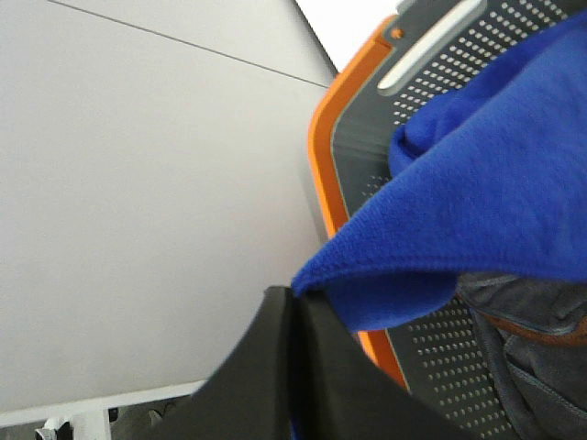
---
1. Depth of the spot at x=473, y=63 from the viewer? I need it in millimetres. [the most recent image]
427 millimeters.
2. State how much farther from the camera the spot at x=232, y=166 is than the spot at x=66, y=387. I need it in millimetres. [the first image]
196 millimeters.
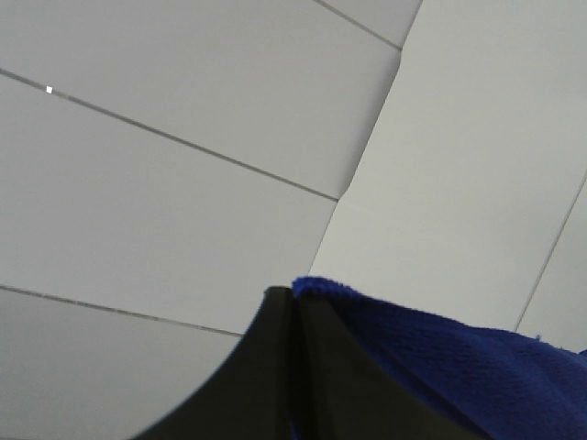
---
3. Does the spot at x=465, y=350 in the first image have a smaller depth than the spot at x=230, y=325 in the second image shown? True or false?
True.
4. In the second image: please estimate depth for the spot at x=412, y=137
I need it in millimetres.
919 millimeters.
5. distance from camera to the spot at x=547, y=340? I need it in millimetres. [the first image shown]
392 millimeters.
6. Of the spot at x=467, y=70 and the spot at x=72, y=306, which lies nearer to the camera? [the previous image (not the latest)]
The spot at x=72, y=306.
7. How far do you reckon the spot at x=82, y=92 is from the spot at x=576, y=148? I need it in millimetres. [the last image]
762 millimeters.
